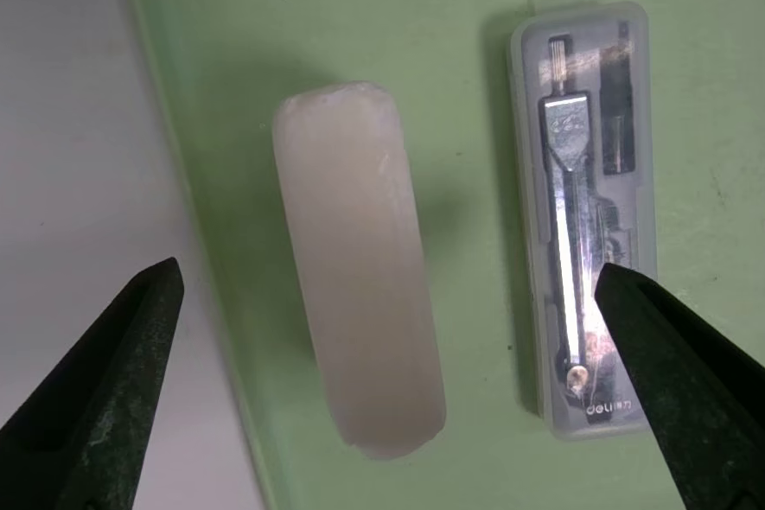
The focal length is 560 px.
What would the white block measure tip to tip in meters?

Along its longest axis, the white block measures 0.082 metres.

Could you estimate how far the green tray is from the camera in meters?

Measured from the camera, the green tray is 0.195 metres away.

the white block how wide
Measure in meters.

The white block is approximately 0.027 metres in width.

please estimate depth for the white block
Measure in meters.

In camera coordinates, the white block has a depth of 0.111 metres.

What is the Euclidean distance between the green tray at (511, 509) and the white block at (342, 163) in meters?

The distance of the green tray at (511, 509) from the white block at (342, 163) is about 0.144 metres.

